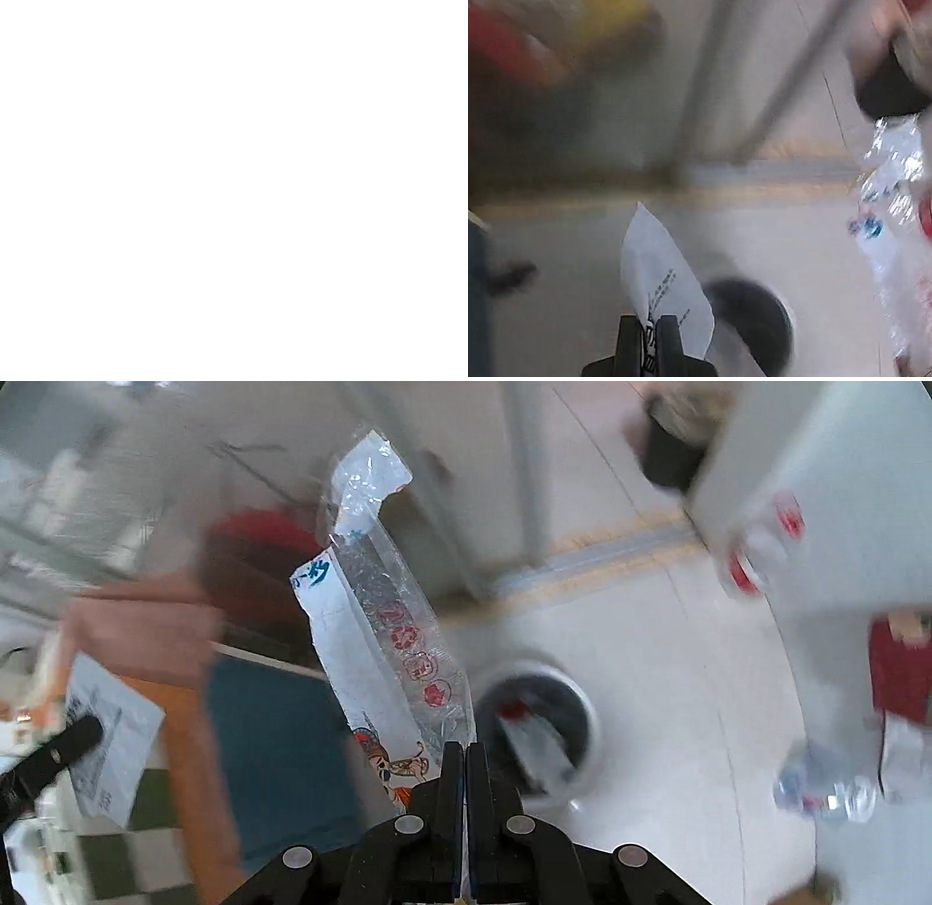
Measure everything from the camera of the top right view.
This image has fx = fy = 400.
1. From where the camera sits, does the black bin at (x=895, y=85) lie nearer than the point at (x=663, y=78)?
No
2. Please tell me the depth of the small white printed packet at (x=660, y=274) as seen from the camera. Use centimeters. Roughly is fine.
14 cm
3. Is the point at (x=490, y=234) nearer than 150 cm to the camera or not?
Yes
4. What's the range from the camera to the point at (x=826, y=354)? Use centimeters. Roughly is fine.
93 cm
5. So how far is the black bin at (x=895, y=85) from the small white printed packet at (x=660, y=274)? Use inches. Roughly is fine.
43 in
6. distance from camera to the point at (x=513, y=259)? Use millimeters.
854 mm
